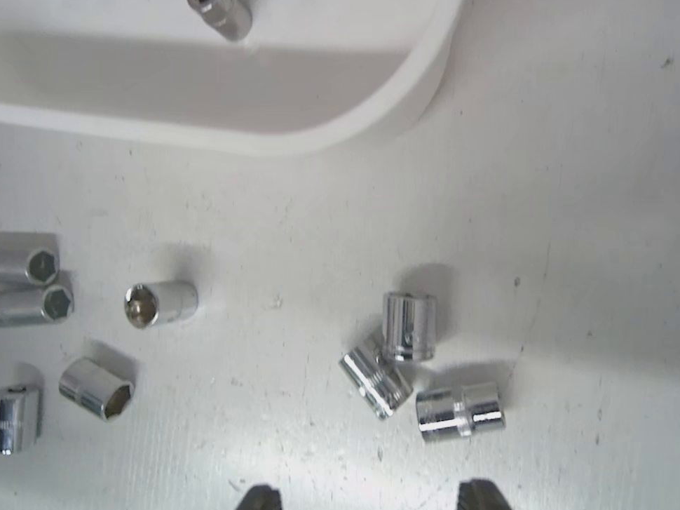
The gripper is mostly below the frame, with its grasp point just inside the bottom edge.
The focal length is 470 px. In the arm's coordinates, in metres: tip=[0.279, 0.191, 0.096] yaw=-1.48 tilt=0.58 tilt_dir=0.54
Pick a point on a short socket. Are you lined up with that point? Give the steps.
Short socket: at (410, 309)
Where the gripper would land: (397, 393)
Error right in the image ≈ 0.004 m
Error up in the image ≈ 0.027 m
Image right, in the arm's axes = (cos(yaw), sin(yaw)) = (cos(-1.48), sin(-1.48)) = (0.091, -0.996)
Image up, in the arm's axes = (-sin(yaw), cos(yaw)) = (0.996, 0.091)
Move = error right × image right + error up × image up = 0.004 × (0.091, -0.996) + 0.027 × (0.996, 0.091) = (0.027, -0.002) m
Goal = tip + move = (0.279, 0.191) + (0.027, -0.002) = (0.306, 0.189) m
Length of the move = √(0.027² + (-0.002)²) = 0.027 m
Lined up (within 0.02 m)? 0.027 ≥ 0.02, so no
